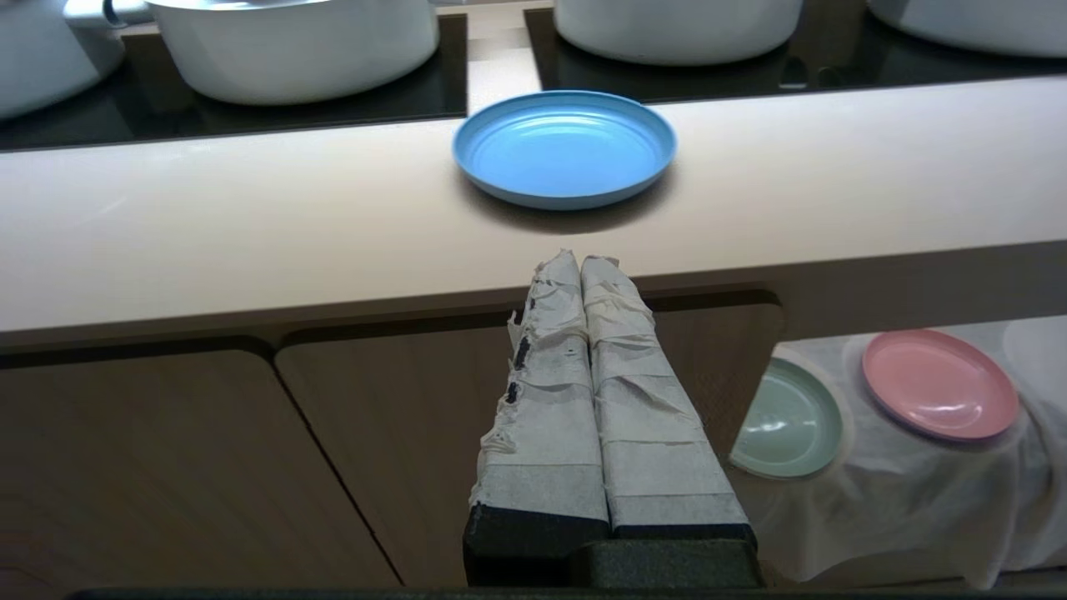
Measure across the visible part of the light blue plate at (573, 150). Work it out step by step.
True span ~ 19.6 cm
Endpoints: (452, 150), (677, 150)
Span in the image = 677 - 452 = 225 px
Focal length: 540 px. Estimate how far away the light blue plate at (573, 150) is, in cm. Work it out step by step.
Distance from the camera = focal length * true span / span in the image = 540 * 19.6 / 225 = 47.0 cm
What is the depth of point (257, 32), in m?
0.531
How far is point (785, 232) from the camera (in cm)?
41.5
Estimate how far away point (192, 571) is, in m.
0.671
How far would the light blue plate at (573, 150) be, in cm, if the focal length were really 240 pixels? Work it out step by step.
Distance from the camera = focal length * true span / span in the image = 240 * 19.6 / 225 = 20.9 cm
